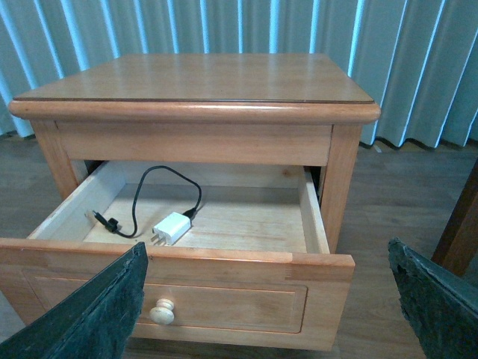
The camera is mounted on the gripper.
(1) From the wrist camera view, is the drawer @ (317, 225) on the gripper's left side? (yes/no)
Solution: no
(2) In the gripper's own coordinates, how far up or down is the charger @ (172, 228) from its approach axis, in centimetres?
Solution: down 20.8
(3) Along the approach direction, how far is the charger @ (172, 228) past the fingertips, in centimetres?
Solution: 27.0
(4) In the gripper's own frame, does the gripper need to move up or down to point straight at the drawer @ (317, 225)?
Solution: down
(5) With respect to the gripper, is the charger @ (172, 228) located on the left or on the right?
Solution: left
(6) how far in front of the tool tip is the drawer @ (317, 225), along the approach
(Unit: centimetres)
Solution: 21.4
